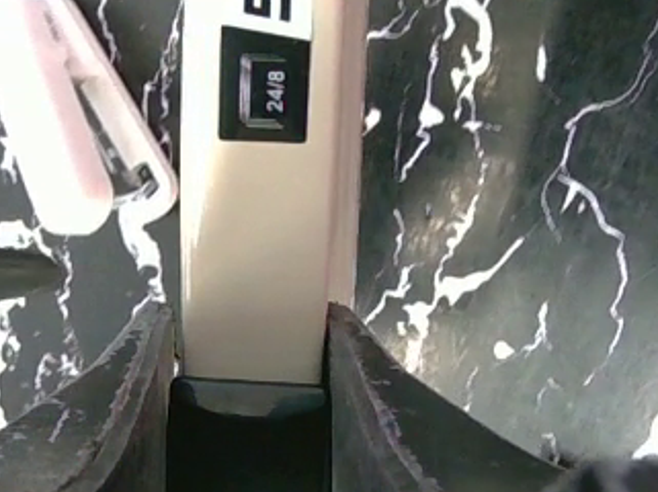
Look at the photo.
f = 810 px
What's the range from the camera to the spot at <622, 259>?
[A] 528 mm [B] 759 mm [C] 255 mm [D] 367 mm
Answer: C
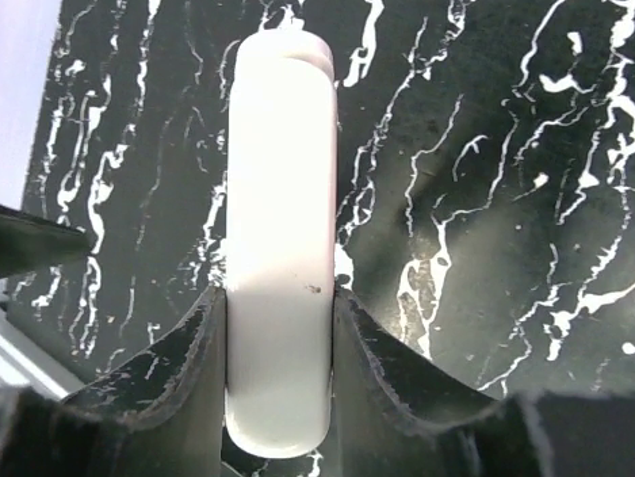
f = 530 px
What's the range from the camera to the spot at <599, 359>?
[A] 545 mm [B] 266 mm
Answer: B
